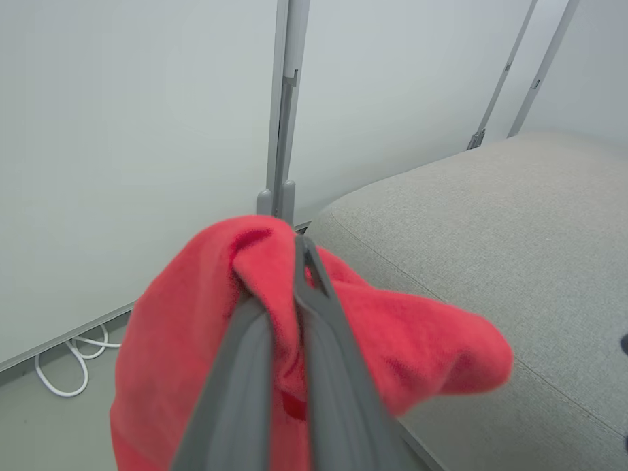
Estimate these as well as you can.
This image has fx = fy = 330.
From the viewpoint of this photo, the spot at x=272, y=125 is 690 millimeters away.
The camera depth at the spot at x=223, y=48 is 530 millimeters.
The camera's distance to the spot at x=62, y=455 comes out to 511 millimeters.
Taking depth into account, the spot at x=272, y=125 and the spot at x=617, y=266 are 624 millimeters apart.
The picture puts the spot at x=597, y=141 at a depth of 1069 millimeters.
